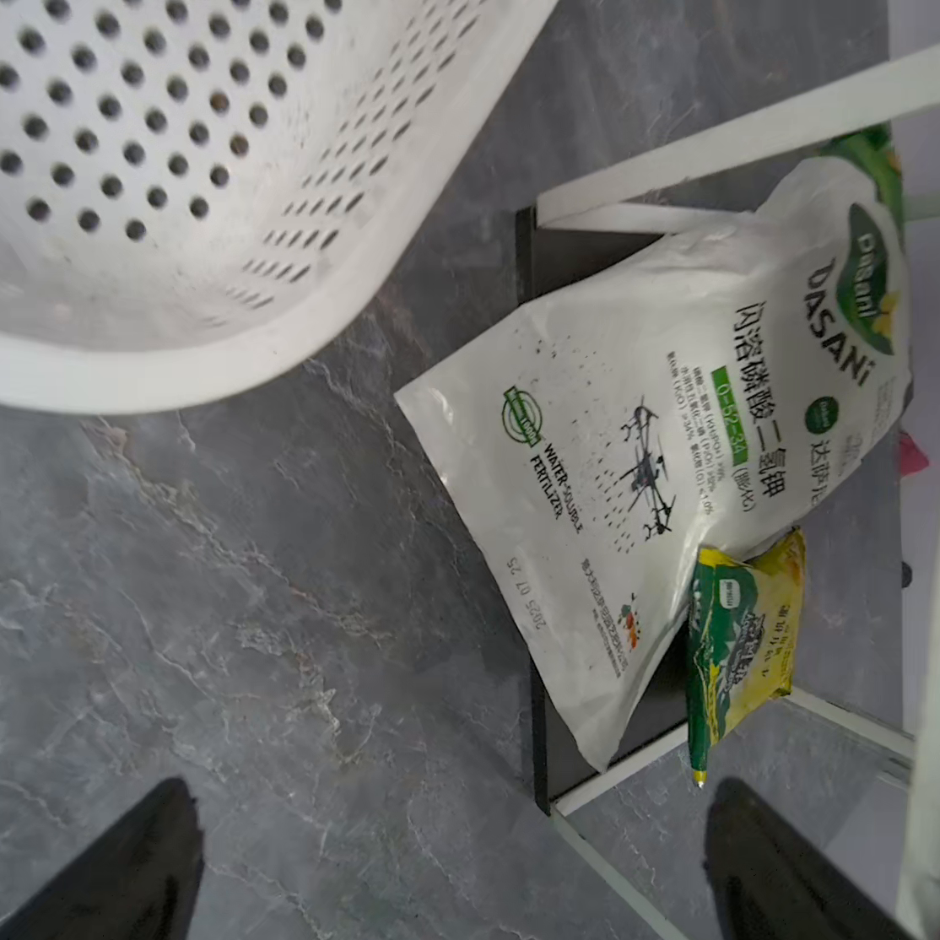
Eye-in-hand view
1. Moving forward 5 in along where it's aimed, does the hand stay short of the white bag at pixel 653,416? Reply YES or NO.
YES
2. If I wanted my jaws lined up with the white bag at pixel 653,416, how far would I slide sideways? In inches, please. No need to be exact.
right: 4
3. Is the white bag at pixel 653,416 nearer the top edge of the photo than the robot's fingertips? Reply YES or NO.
YES
